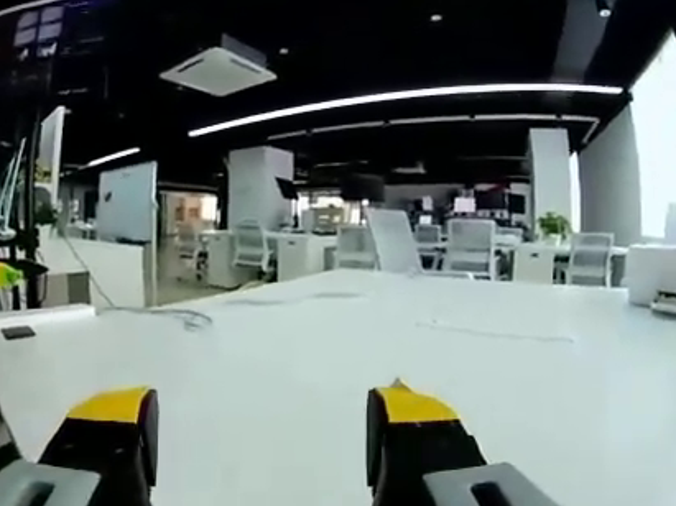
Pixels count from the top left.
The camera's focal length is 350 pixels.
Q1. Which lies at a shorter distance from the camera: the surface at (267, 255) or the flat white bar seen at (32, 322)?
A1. flat white bar seen at (32, 322)

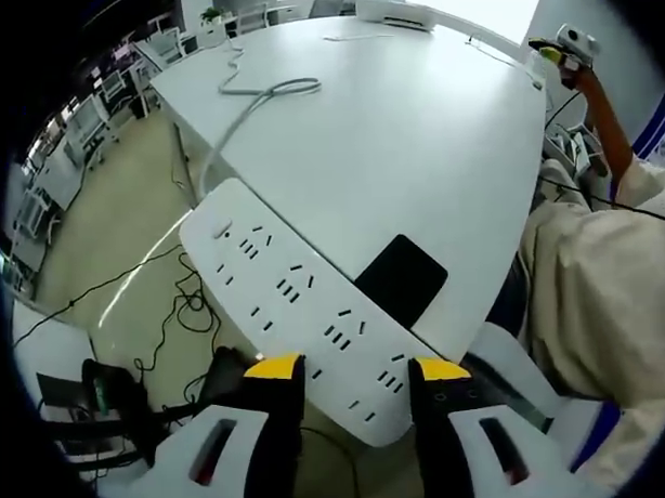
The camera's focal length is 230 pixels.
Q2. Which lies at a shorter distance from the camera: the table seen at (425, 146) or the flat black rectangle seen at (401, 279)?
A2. flat black rectangle

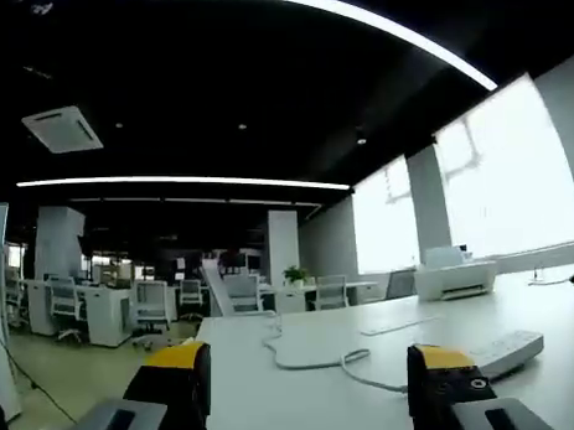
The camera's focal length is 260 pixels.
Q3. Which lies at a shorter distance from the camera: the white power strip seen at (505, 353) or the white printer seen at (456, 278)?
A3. white power strip

